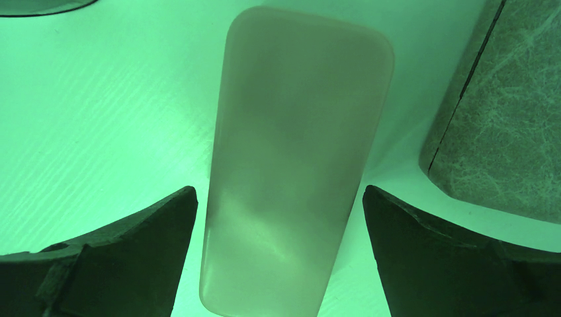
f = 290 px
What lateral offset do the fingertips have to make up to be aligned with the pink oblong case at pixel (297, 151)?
right 0.008 m
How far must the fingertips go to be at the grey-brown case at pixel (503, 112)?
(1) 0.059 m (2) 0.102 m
2
